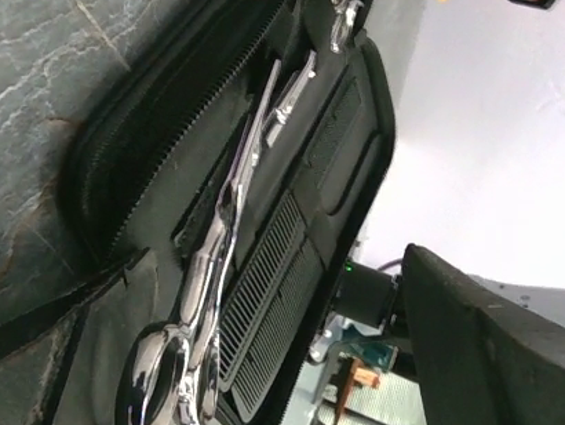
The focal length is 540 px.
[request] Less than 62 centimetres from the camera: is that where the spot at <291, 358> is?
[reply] yes
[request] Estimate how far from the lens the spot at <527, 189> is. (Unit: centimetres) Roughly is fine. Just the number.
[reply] 80
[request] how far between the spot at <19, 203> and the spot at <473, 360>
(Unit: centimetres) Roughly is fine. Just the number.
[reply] 9
